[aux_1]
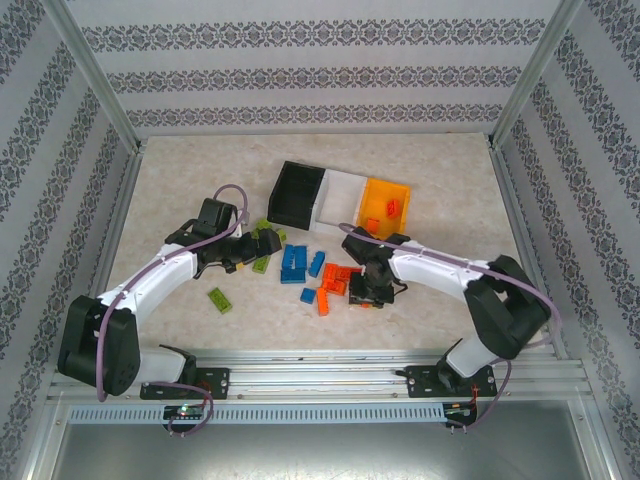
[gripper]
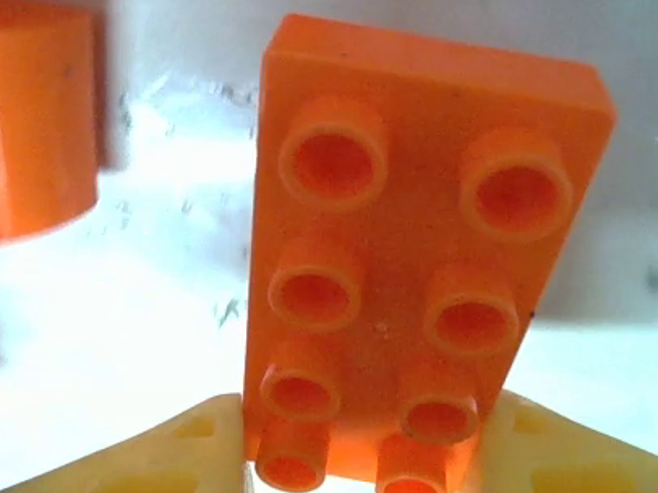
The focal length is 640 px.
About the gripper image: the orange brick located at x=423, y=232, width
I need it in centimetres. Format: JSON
{"result_cm": 3.0}
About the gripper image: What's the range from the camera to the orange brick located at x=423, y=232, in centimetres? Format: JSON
{"result_cm": 6.3}
